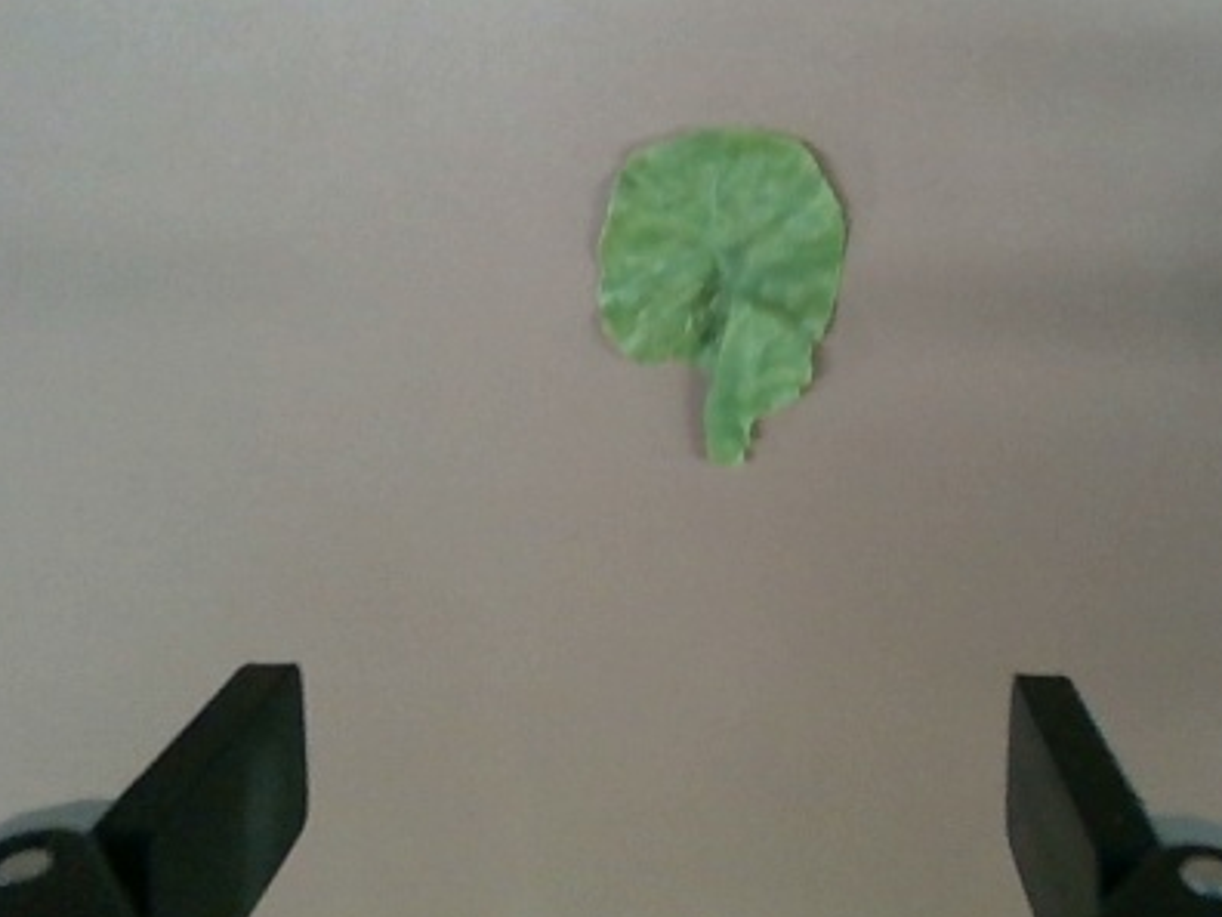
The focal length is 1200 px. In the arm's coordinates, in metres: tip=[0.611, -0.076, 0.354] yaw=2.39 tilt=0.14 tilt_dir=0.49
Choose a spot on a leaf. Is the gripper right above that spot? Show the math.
Leaf: pixel (720, 236)
Going straight down, the gripper lands at: (747, 247)
Gap right in the picture ~ -0.012 m
Gap up in the picture ~ 0.005 m
Picture right, in the arm's axes = (cos(yaw), sin(yaw)) = (cos(2.39), sin(2.39)) = (-0.731, 0.683)
Picture up, in the arm's axes = (-sin(yaw), cos(yaw)) = (-0.683, -0.731)
Move = gap right * picture right + gap up * picture up = -0.012 * (-0.731, 0.683) + 0.005 * (-0.683, -0.731) = (0.005, -0.012) m
Target = tip + move = (0.611, -0.076) + (0.005, -0.012) = (0.616, -0.088) m
Distance to move = sqrt(0.005**2 + (-0.012)**2) = 0.013 m
Lined up (within 0.02 m)? 0.013 < 0.02, so yes
